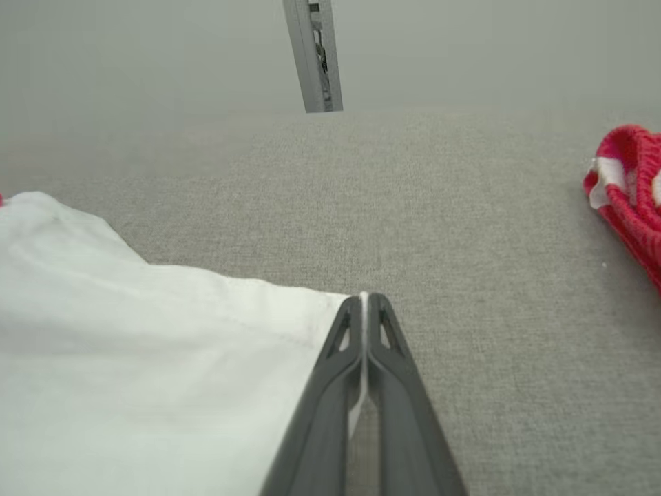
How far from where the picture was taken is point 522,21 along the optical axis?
1.601 feet

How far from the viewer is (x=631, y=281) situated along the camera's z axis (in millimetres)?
139

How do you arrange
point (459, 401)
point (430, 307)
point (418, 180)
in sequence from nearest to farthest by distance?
point (459, 401)
point (430, 307)
point (418, 180)

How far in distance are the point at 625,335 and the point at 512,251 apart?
0.058 metres

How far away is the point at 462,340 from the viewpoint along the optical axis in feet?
0.429

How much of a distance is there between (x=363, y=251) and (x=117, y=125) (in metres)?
0.688

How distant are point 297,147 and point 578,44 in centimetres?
51.1

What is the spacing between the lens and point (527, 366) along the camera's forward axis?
0.393 ft

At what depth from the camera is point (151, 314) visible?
0.144m

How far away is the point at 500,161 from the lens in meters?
0.221

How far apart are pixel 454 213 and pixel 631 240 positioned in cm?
8.3

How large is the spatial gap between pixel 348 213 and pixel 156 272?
0.101 m

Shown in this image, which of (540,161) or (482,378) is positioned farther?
(540,161)

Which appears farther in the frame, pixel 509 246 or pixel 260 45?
pixel 260 45

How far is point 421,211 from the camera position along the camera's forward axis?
0.627 ft

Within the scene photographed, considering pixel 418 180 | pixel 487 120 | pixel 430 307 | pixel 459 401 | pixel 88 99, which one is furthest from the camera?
pixel 88 99

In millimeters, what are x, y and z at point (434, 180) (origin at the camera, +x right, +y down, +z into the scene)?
(65, -43, 212)

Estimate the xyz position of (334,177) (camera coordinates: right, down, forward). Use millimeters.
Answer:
(2, -46, 228)

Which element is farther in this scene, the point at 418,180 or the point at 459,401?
the point at 418,180

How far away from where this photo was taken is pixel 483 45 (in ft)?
1.697

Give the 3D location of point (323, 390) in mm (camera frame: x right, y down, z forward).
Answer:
(-1, 29, 68)

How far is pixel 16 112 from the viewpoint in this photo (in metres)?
0.685

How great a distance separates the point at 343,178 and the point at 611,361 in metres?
0.171
